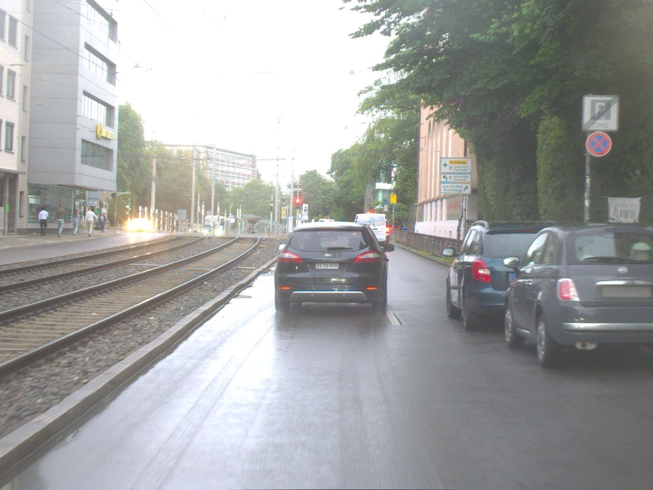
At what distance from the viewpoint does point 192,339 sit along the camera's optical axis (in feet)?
58.1

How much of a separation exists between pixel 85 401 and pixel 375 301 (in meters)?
11.7

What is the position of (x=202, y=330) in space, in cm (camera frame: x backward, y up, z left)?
(-1887, -115, 167)

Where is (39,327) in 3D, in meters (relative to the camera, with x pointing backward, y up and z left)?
(-18.47, -1.08, 3.79)

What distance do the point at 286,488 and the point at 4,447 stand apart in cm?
183

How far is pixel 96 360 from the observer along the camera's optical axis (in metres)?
14.3

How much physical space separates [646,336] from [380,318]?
783 cm

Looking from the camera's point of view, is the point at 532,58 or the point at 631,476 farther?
the point at 532,58

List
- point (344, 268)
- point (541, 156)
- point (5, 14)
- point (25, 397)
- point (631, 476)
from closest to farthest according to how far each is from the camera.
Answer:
point (631, 476)
point (25, 397)
point (344, 268)
point (541, 156)
point (5, 14)

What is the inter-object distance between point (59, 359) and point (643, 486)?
7.95 metres

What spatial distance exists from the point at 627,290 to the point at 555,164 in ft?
95.4

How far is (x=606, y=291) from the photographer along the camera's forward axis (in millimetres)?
14080

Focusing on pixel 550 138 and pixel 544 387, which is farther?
pixel 550 138

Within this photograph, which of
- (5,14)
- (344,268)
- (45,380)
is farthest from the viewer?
(5,14)

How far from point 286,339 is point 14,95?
6391cm

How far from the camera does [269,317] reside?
21354mm

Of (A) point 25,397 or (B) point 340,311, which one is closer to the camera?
(A) point 25,397

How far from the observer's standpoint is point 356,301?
73.1 feet

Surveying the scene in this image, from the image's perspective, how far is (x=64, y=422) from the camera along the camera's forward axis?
32.3ft

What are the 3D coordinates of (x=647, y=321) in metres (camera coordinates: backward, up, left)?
(-13.91, -0.75, -3.20)

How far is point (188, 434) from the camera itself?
32.4 ft

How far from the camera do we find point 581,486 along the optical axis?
317 inches

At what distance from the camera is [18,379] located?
1267 centimetres
